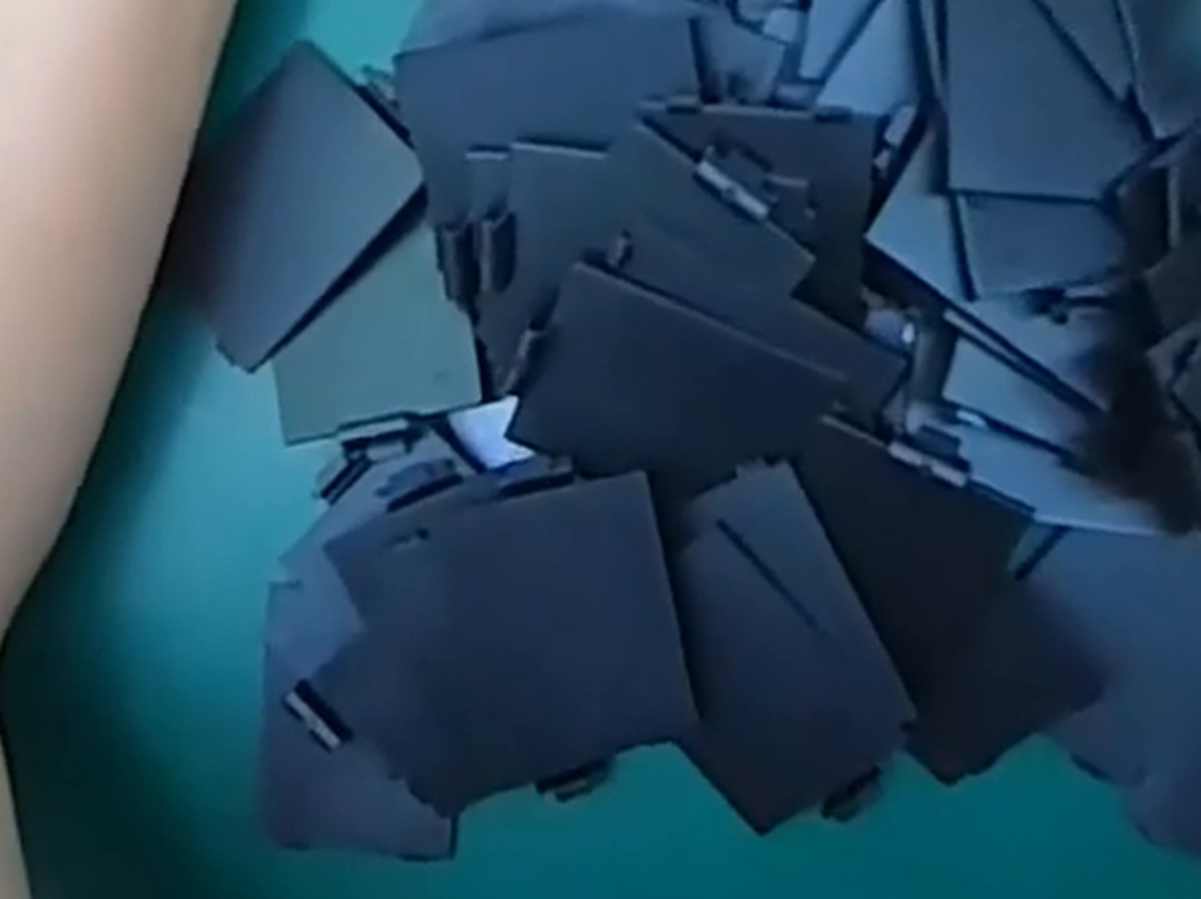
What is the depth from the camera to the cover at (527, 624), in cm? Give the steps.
Edge pixels: (315, 682), (674, 608)
Physical size across the view ≈ 7.8 cm
Size in pixels = √((674 - 315)² + (682 - 608)²) = 367 px
Focal length ≈ 1600 px
Distance from the camera = focal length · physical size / size in pixels = 1600 · 7.8 / 367 = 34.0 cm
